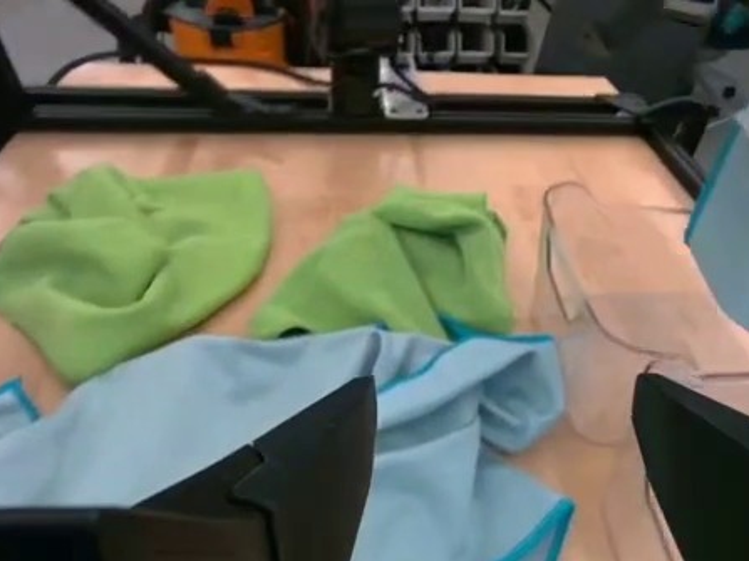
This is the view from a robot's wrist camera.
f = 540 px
When adding a border on one side to centre the stitched blue hem at (552, 528), which side is left without a border, right or left?
1: left
2: right
1
Which is nearer to bumping into the top border of the picture: the stitched blue hem at (552, 528) or the teal hem at (10, 387)?
1: the teal hem
2: the stitched blue hem
1
If someone at the camera is told to take the leftmost of the two, which do they pick, the teal hem at (10, 387) or the stitched blue hem at (552, 528)?
1: the stitched blue hem
2: the teal hem
2
